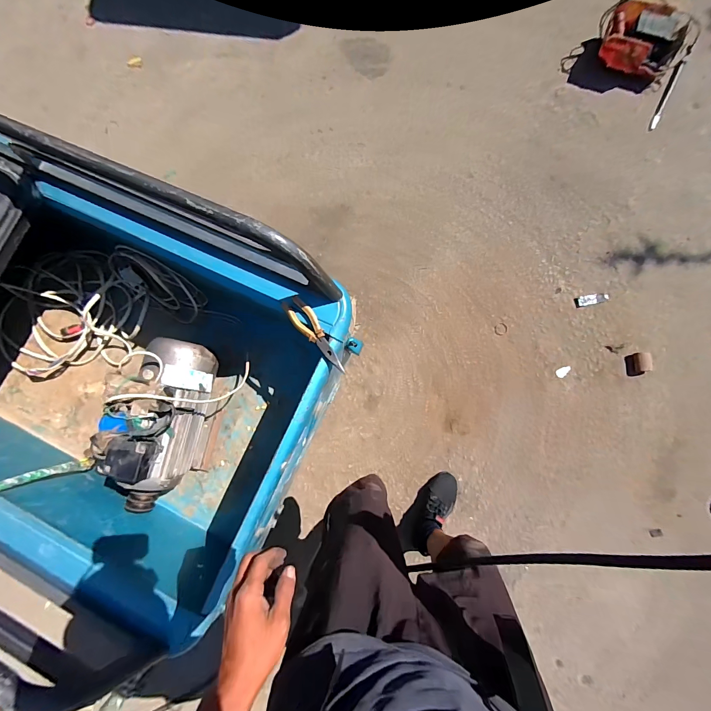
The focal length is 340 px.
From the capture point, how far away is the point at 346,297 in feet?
2.279

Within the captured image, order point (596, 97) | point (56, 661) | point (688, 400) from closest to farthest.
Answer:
point (56, 661) → point (688, 400) → point (596, 97)

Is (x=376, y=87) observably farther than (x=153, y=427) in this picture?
Yes

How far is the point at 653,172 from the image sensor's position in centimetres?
105.6

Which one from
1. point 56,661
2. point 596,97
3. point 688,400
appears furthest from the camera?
point 596,97

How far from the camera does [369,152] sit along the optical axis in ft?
4.170

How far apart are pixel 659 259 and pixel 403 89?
1061 mm

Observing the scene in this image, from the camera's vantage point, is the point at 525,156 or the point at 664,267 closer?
the point at 664,267

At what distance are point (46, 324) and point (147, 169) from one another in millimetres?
741

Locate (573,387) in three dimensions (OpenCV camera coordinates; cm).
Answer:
(71.9, 10.5, 111.4)

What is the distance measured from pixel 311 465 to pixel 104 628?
667mm

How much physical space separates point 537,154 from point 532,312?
0.555m

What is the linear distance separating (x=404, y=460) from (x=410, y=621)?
27.03 inches

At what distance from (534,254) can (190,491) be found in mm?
1305

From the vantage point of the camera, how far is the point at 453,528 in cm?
113.5

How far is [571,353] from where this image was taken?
1125 mm

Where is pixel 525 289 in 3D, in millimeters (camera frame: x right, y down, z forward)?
(586, -231, 1155)

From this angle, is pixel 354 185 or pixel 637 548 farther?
pixel 354 185

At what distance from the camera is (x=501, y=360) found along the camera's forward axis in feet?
3.853

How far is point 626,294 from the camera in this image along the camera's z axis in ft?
3.529

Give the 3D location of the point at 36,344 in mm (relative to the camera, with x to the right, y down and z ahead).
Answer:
(-895, -33, 938)

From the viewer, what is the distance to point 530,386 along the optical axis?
1.153 m

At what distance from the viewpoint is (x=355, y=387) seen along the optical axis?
4.031ft
